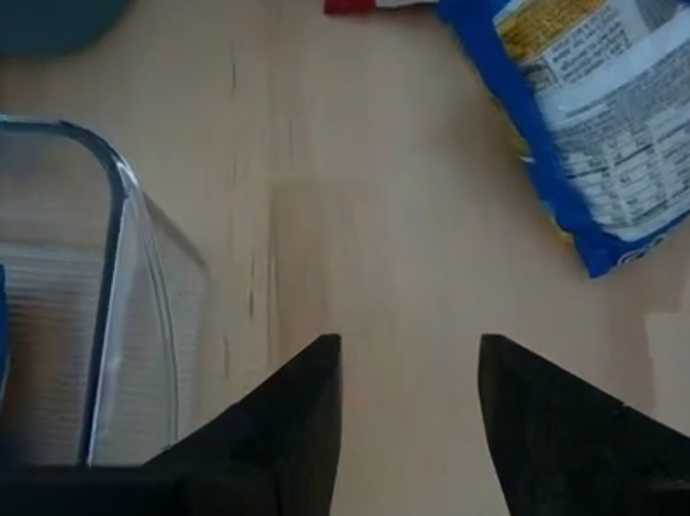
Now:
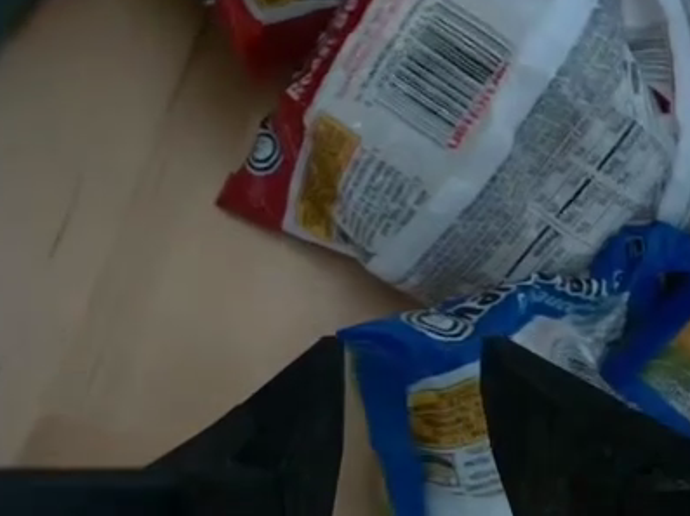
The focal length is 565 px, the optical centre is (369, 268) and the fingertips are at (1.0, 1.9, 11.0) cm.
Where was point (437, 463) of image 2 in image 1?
[535, 70]
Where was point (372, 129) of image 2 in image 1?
out of view
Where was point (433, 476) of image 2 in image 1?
[537, 85]
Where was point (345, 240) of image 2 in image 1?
out of view
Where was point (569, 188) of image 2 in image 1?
out of view
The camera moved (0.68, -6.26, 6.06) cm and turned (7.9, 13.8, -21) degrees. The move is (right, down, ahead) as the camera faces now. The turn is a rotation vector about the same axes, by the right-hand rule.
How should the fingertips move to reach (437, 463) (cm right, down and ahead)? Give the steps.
Same point in image 1: (535, 70)
Lens distortion: small
Without the rotation = (535, 70) rotated by (-7.9, -13.8, 21) degrees = (435, 203)
Shift in y = 203 − 463 = -260 px
Pixels from centre = 203 − 268 = -65 px
Depth = (focal length × move down − pixels from centre × move ahead) ÷ shift = (565 × (-6.26) − (-65) × 6.06) ÷ (-260) = (-3536.9 − (-393.9)) ÷ (-260) = -3143 ÷ (-260) = 12.1 cm
Right of the camera = (x − centre x) × depth ÷ focal length = (437 − 369) × 12.1 ÷ 565 = 1.5 cm
Down from the camera = (y − centre y) × depth ÷ focal length = (463 − 268) × 12.1 ÷ 565 = 4.2 cm
Offset = (right, down, depth) − fingertips = (1.5, 4.2, 12.1) − (1.0, 1.9, 11.0) = (0.5, 2.3, 1.1) cm
Between the fingers? no
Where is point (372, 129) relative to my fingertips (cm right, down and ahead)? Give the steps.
Same point in image 1: out of view, so can't triangulate
Estimated depth ≈ 14.3 cm
Right of the camera = (x − centre x) × depth ÷ focal length = (372 − 369) × 14.3 ÷ 565 = 0.1 cm
Down from the camera = (y − centre y) × depth ÷ focal length = (129 − 268) × 14.3 ÷ 565 = -3.5 cm
Offset = (right, down, depth) − fingertips = (0.1, -3.5, 14.3) − (1.0, 1.9, 11.0) = (-0.9, -5.4, 3.3) cm
Between the fingers? no
